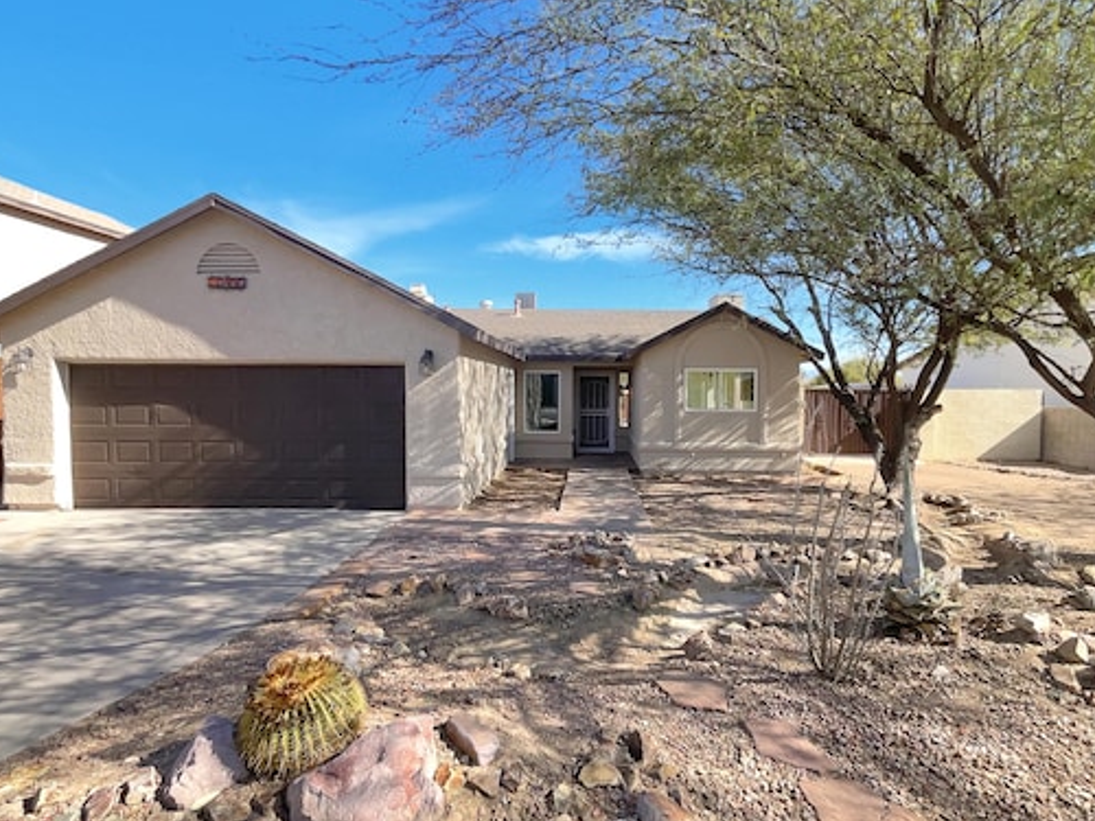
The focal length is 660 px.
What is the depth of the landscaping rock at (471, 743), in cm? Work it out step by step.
Endpoints: (448, 716), (496, 758)
Real size ≈ 30.0 cm
Size in pixels = √((496 − 448)² + (758 − 716)²) = 64 px
Distance = focal length × real size / size in pixels = 660 × 30.0 / 64 = 309.4 cm
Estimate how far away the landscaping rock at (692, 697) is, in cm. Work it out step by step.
Endpoints: (658, 687), (726, 690)
Real size ≈ 39.8 cm
Size in pixels = √((726 − 658)² + (690 − 687)²) = 68 px
Distance = focal length × real size / size in pixels = 660 × 39.8 / 68 = 386.3 cm
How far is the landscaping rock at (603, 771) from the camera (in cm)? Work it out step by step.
Endpoints: (577, 775), (622, 776)
Real size ≈ 20.2 cm
Size in pixels = √((622 − 577)² + (776 − 775)²) = 45 px
Distance = focal length × real size / size in pixels = 660 × 20.2 / 45 = 296.3 cm
